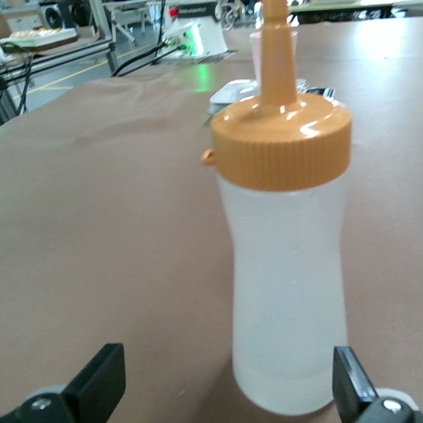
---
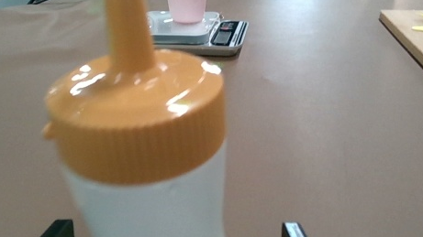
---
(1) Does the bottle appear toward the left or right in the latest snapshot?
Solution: left
